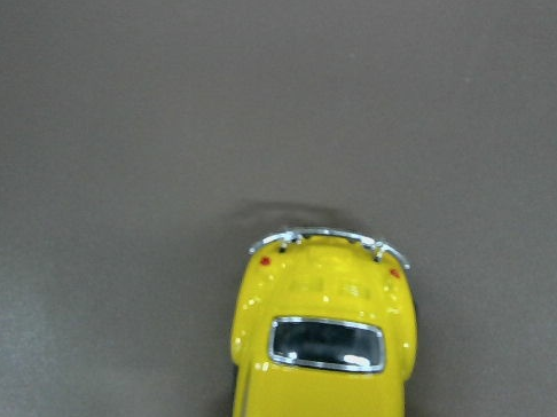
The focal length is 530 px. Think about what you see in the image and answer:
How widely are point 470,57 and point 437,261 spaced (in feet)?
0.196

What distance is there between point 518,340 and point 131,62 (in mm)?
141

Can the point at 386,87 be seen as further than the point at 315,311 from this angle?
Yes

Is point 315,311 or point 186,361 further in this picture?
point 186,361

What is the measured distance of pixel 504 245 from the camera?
0.155 metres

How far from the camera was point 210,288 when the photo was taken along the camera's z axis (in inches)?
6.29

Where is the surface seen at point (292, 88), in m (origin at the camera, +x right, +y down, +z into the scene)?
(0.004, -0.035, 0.156)

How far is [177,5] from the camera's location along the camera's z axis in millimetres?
156

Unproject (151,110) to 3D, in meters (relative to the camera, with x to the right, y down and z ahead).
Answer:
(-0.038, -0.030, 0.159)

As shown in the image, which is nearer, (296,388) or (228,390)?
(296,388)

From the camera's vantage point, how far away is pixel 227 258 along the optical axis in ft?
0.521

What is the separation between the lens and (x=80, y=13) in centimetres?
15.8

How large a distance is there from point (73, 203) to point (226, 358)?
0.218ft

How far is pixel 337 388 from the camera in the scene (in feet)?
0.386

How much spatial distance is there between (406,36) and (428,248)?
62 millimetres

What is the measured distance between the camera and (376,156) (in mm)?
156

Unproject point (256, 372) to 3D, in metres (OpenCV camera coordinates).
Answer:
(-0.005, 0.037, 0.120)

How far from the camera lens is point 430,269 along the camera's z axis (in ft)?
0.514

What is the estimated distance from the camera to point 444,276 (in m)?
0.157
